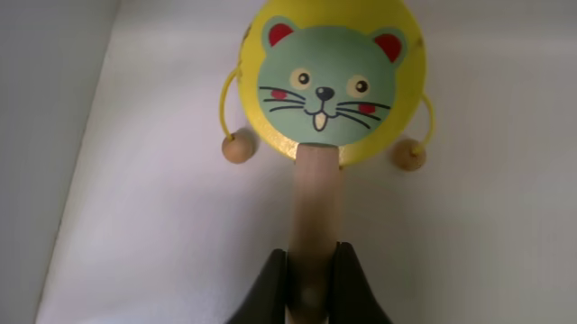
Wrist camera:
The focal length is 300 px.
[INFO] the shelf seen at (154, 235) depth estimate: 14 cm
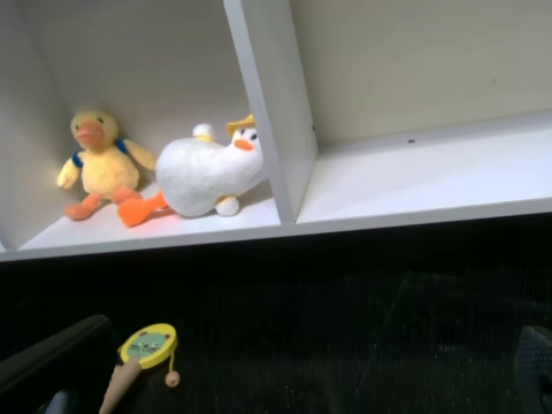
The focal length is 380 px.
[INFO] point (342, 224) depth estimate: 31 cm
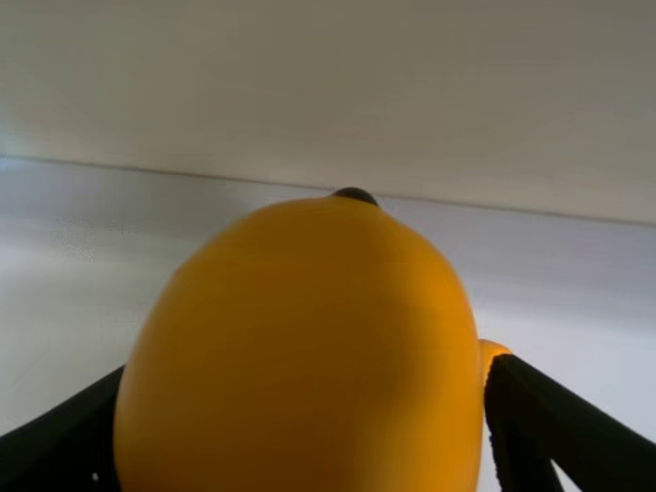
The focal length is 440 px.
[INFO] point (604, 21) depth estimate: 16 cm
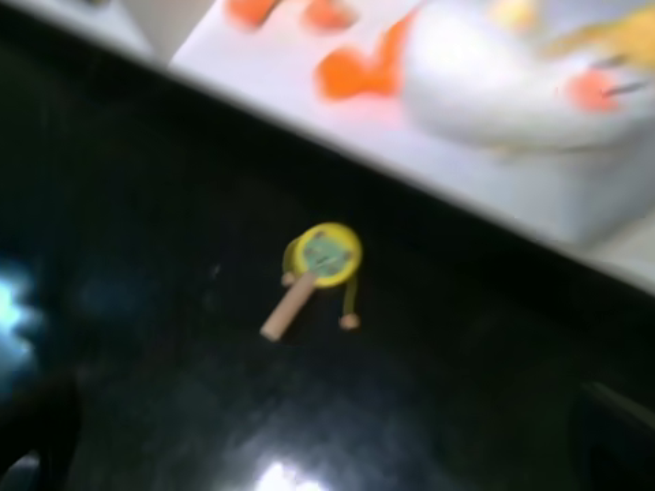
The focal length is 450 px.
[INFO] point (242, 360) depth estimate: 36 cm
